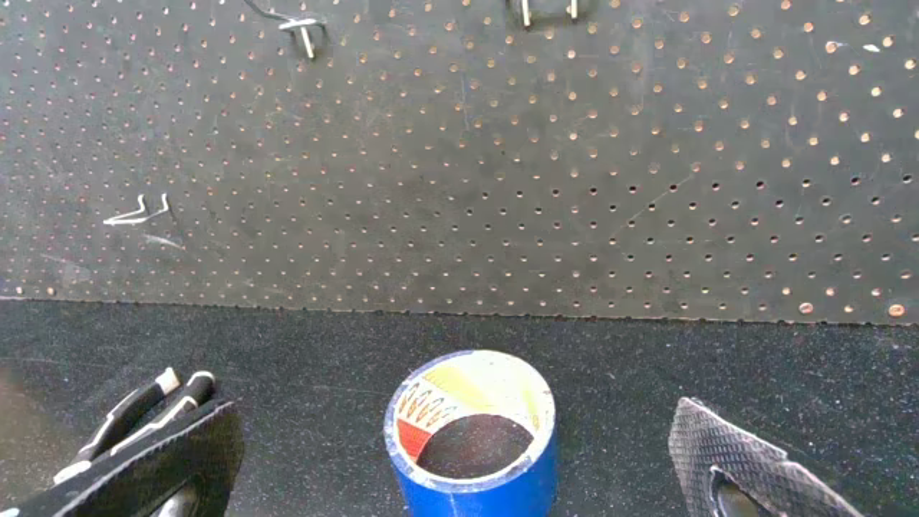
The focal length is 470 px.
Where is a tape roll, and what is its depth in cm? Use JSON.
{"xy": [470, 411], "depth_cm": 29.2}
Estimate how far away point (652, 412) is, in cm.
28.5
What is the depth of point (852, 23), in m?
0.25
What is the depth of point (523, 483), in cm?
20.8
